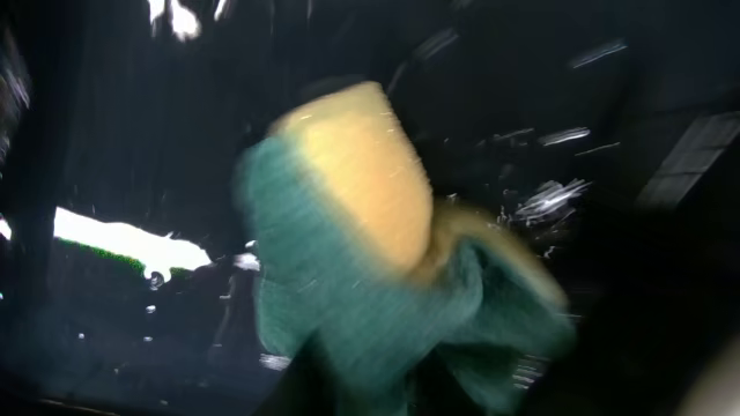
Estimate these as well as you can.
**Question:** What depth would a depth sensor at the camera report for the sponge at (370, 231)? Answer in a sentence.
**Answer:** Its depth is about 77 mm.

**Question:** What depth would a depth sensor at the camera report for the surface at (82, 399)? Answer in a sentence.
**Answer:** Its depth is about 130 mm.

**Question:** What depth would a depth sensor at the camera report for the surface at (493, 200)? Answer in a sentence.
**Answer:** Its depth is about 111 mm.

**Question:** What depth would a depth sensor at the camera report for the surface at (134, 280)? Answer in a sentence.
**Answer:** Its depth is about 113 mm.

**Question:** What depth would a depth sensor at the camera report for the surface at (139, 283)? Answer in a sentence.
**Answer:** Its depth is about 114 mm.

**Question:** What depth would a depth sensor at the camera report for the surface at (183, 288)? Answer in a sentence.
**Answer:** Its depth is about 116 mm.

